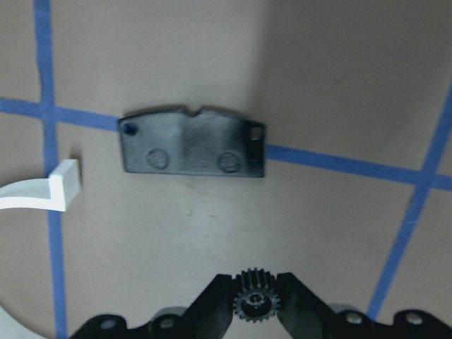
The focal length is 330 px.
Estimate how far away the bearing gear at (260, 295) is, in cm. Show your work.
Physical span: about 1.7 cm
Edge pixels: (237, 295), (277, 295)
Span in the image = 277 - 237 = 40 px
Distance from the camera = focal length * physical span / span in the image = 330 * 1.7 / 40 = 14.0 cm
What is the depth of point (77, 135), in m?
0.208
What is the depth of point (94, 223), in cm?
23.2
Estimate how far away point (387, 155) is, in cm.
20.7
